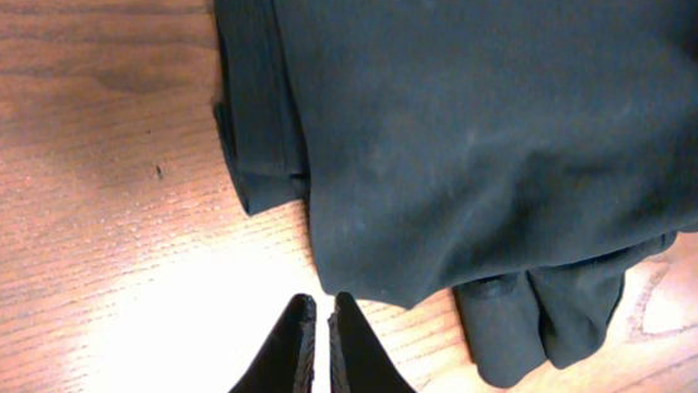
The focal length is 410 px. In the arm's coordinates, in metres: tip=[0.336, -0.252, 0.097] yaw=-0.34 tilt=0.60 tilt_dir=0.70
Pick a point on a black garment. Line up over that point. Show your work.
Black garment: at (491, 75)
Where the gripper would land: (240, 249)
Gap right in the image ≈ 0.125 m
Gap up in the image ≈ 0.090 m
Image right, in the arm's axes = (cos(yaw), sin(yaw)) = (cos(-0.34), sin(-0.34)) = (0.943, -0.333)
Image up, in the arm's axes = (-sin(yaw), cos(yaw)) = (0.333, 0.943)
Move = gap right × image right + gap up × image up = 0.125 × (0.943, -0.333) + 0.090 × (0.333, 0.943) = (0.148, 0.043) m
Goal = tip + move = (0.336, -0.252) + (0.148, 0.043) = (0.484, -0.209) m
Length of the move = √(0.148² + 0.043²) = 0.154 m
Lined up before the move (within 0.02 m)? 0.154 ≥ 0.02, so no
